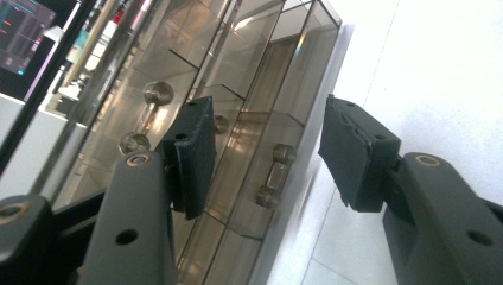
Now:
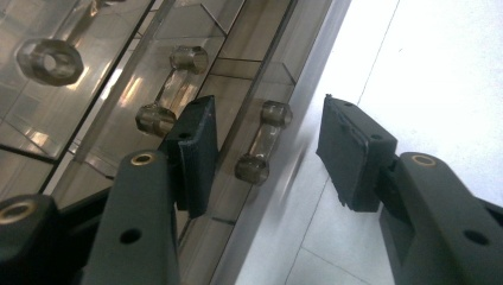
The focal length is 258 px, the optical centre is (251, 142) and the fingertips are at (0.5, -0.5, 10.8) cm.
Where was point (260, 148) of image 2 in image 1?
[272, 181]
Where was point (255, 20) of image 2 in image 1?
[272, 84]
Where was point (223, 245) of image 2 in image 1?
[254, 258]
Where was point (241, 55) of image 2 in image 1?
[258, 110]
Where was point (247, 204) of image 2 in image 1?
[272, 225]
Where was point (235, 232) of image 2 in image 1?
[264, 247]
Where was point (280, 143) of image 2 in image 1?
[295, 174]
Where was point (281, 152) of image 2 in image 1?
[296, 183]
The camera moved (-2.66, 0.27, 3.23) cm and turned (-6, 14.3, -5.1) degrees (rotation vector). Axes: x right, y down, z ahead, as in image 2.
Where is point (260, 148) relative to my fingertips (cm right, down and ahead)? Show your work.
In image 1: (272, 181)
Lens distortion: small
Corrected for the turn = (272, 181) rotated by (6, -14.3, 5.1) degrees = (205, 153)
Parallax in x = 205 - 260 = -55 px
Pixels from centre = 205 - 251 = -46 px
Depth = (focal length * move right - pixels from centre * move ahead) / parallax = (258 * (-2.66) - (-46) * 3.23) / (-55) = (-686.28 - (-148.58)) / (-55) = -537.7 / (-55) = 9.8 cm
Right of the camera = (x - centre x) * depth / focal length = (260 - 251) * 9.8 / 258 = 0.3 cm
Down from the camera = (y - centre y) * depth / focal length = (148 - 142) * 9.8 / 258 = 0.2 cm
Offset = (right, down, depth) - fingertips = (0.3, 0.2, 9.8) - (0.5, -0.5, 10.8) = (-0.2, 0.7, -1.0) cm
Is that point where the fingertips would close? yes
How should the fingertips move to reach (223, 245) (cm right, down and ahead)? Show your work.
In image 1: (254, 258)
Lens distortion: small
Corrected for the turn = (254, 258) rotated by (6, -14.3, 5.1) degrees = (180, 227)
Parallax in x = 180 - 223 = -43 px
Pixels from centre = 180 - 251 = -71 px
Depth = (focal length * move right - pixels from centre * move ahead) / parallax = (258 * (-2.66) - (-71) * 3.23) / (-43) = (-686.28 - (-229.33)) / (-43) = -456.95 / (-43) = 10.6 cm
Right of the camera = (x - centre x) * depth / focal length = (223 - 251) * 10.6 / 258 = -1.2 cm
Down from the camera = (y - centre y) * depth / focal length = (245 - 142) * 10.6 / 258 = 4.2 cm
Offset = (right, down, depth) - fingertips = (-1.2, 4.2, 10.6) - (0.5, -0.5, 10.8) = (-1.7, 4.7, -0.2) cm
Is that point where the fingertips would close? no
